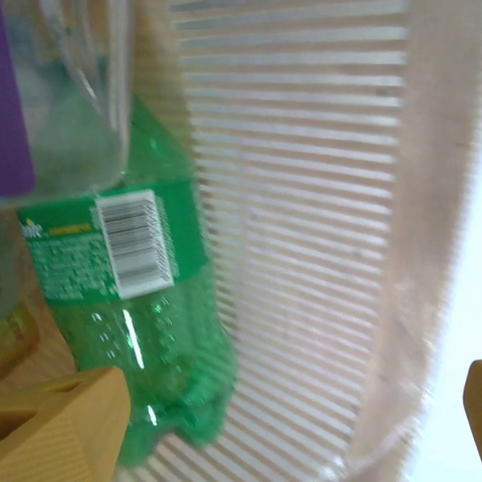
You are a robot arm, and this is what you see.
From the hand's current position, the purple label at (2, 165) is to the left.
